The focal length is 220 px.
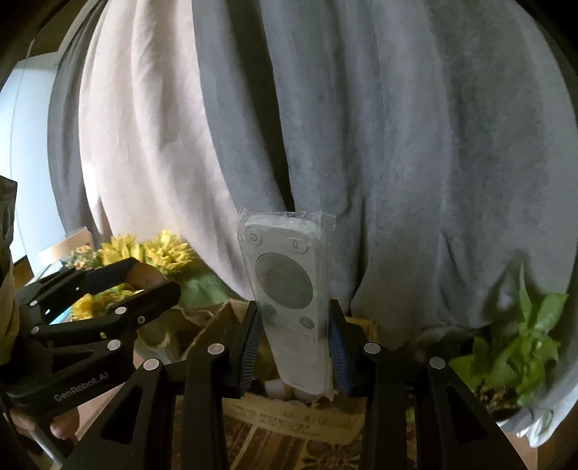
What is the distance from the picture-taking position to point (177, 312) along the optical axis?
0.377 meters

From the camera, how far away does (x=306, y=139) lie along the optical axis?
221mm

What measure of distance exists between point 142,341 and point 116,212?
0.960 ft

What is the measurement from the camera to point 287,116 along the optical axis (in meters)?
0.217

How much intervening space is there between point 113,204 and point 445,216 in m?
0.643

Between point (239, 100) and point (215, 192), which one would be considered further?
point (215, 192)

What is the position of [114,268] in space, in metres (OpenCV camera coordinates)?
(-0.141, 0.015, 0.134)

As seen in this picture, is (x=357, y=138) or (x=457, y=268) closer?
(x=357, y=138)

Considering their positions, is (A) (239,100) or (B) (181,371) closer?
(B) (181,371)

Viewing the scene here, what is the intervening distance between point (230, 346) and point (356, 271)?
9.88 inches

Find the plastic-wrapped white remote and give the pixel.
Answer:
[285,289]

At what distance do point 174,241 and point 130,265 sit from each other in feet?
0.730

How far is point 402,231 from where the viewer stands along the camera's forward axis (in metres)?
0.197

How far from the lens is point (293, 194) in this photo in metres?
0.272

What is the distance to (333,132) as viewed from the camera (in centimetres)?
21.9

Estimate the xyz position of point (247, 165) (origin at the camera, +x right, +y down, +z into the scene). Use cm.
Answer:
(-5.3, -9.8, 24.6)

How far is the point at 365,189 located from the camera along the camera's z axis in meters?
0.258

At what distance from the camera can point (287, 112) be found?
0.703ft
